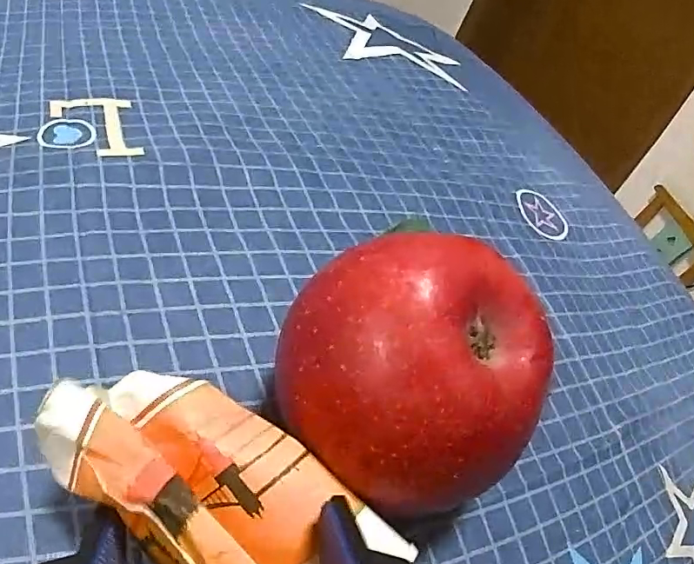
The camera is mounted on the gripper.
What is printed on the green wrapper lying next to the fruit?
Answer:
The wrapper next to the fruit is orange and white rather than green, and it has dark and reddish shapes printed on it.
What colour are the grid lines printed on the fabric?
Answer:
The grid lines are a pale bluish-white.
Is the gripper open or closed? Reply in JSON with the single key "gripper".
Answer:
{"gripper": "open"}
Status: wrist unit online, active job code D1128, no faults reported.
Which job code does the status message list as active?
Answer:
The active job code is D1128.
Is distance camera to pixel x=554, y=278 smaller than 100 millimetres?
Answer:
No
